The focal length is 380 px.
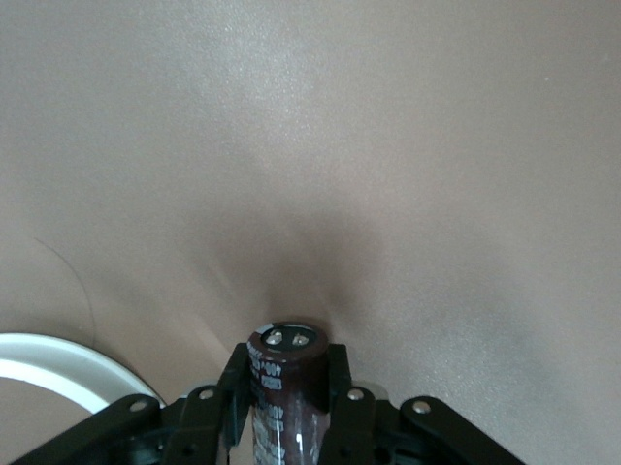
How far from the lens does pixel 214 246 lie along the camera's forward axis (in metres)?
0.165

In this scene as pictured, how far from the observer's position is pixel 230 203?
0.532ft

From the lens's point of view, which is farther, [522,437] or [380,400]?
[522,437]

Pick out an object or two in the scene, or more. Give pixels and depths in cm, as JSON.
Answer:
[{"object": "dark capacitor", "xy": [283, 372], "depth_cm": 12.8}]

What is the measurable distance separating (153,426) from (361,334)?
0.092 m

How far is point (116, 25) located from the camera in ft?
0.500

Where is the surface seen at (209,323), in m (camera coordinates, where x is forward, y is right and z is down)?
(0.170, -0.047, 0.039)

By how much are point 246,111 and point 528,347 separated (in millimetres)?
161

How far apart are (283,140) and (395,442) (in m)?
0.117

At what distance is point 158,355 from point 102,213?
0.069 m

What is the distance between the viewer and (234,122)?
157mm

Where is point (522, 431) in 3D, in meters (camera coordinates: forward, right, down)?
(0.174, 0.098, 0.091)

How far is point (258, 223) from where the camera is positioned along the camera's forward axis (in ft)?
0.535

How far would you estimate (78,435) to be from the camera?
0.096m

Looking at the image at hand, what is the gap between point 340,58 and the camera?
152mm

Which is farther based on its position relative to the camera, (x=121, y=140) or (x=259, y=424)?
(x=121, y=140)

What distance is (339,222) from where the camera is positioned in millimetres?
162

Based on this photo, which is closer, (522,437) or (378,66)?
(378,66)
